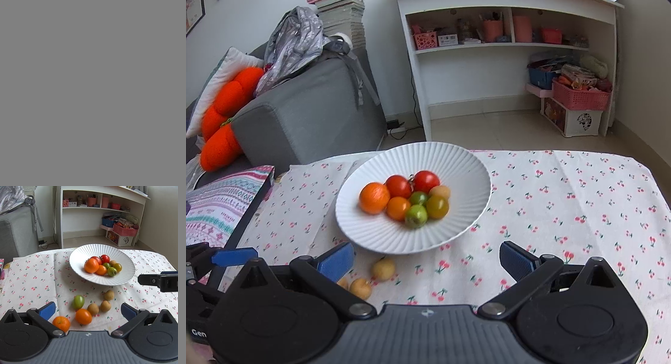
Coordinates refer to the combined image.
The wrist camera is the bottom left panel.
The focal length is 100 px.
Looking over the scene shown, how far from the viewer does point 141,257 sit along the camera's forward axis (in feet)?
1.460

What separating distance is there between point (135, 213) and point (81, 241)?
821mm

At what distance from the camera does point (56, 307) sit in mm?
231

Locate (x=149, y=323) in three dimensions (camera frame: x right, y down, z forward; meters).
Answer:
(0.059, 0.046, 0.078)

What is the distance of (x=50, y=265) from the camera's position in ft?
1.116

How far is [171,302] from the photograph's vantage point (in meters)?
0.260

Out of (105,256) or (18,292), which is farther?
(105,256)

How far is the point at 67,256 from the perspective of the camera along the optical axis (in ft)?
1.251

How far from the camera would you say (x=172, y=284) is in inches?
3.45

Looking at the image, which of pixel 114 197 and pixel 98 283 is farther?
pixel 114 197

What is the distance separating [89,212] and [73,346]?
140.7cm

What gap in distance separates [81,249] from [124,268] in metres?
0.165

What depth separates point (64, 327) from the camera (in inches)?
6.96

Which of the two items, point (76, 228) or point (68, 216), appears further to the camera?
point (76, 228)

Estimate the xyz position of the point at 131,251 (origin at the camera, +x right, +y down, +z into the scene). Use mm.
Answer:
(212, -119, 469)

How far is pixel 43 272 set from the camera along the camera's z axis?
313mm

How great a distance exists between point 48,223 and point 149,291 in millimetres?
1181
